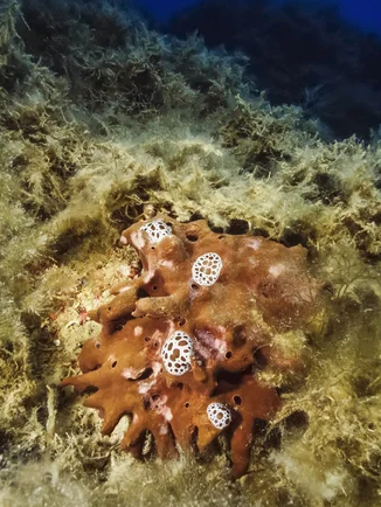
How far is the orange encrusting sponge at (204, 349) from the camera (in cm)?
42.5
